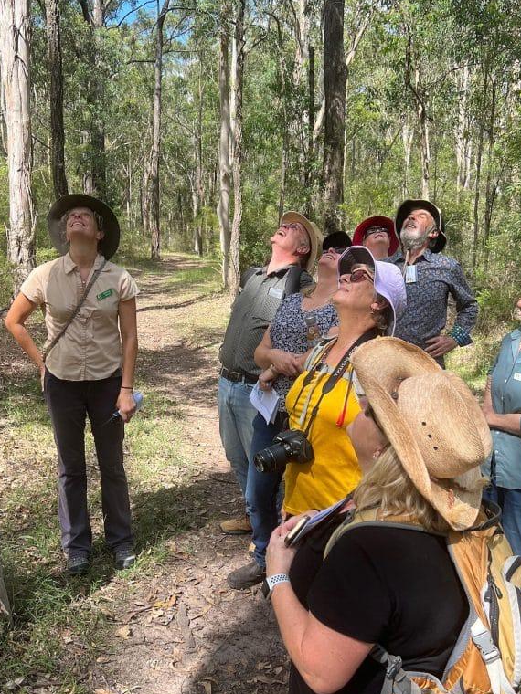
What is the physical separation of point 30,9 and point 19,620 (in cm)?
825

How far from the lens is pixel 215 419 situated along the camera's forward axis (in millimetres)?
6641

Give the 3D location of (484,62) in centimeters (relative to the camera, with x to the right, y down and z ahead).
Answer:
(485, -617, 1251)

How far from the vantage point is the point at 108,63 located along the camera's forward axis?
18.3 metres

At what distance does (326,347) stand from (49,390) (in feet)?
5.57

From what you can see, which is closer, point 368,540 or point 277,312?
point 368,540

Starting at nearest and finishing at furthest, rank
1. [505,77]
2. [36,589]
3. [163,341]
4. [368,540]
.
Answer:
[368,540]
[36,589]
[163,341]
[505,77]

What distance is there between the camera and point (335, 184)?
26.4 feet

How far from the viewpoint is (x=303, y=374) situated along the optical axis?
7.55 feet

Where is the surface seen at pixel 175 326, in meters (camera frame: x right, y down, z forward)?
(-1.84, -0.45, 12.28)

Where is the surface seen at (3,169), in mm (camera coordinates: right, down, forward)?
(-4445, -3071, 9687)

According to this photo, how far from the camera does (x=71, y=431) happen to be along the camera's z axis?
3230 millimetres

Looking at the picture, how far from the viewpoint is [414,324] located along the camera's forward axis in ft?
11.6

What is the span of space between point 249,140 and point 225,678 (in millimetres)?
21006

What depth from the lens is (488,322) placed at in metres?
10.7

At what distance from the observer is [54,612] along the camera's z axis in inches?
116

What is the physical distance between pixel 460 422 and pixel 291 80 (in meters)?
17.3

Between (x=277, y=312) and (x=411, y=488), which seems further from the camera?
(x=277, y=312)

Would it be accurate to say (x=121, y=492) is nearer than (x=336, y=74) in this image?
Yes

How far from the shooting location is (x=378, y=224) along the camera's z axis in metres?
4.14

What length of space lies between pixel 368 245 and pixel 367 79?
77.0 feet

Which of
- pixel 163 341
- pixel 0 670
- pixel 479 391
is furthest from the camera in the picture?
pixel 163 341

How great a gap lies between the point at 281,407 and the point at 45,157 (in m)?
24.7
